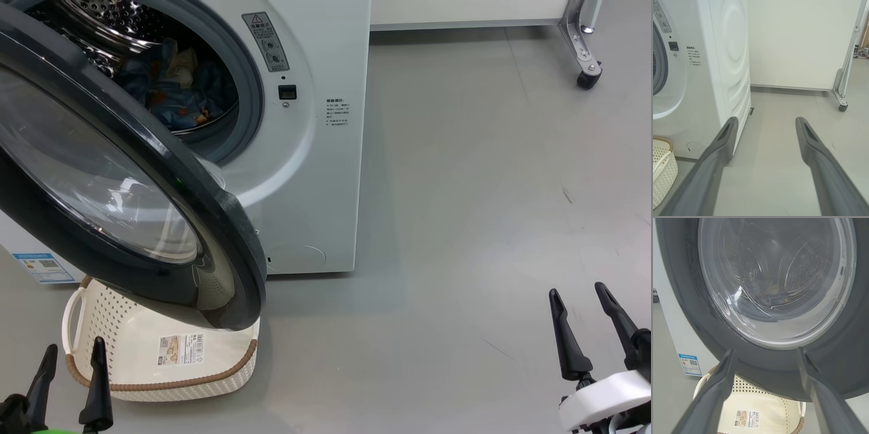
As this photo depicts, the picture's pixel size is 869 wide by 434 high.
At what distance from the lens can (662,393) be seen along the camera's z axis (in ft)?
1.604

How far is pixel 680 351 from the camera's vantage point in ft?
1.652

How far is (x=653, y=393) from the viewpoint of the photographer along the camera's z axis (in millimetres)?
481

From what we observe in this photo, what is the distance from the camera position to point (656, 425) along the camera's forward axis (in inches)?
16.23

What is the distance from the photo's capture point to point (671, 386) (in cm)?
51.6

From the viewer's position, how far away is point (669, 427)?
1.372ft

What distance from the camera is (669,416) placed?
43.5 cm

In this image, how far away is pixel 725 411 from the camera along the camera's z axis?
0.488 meters
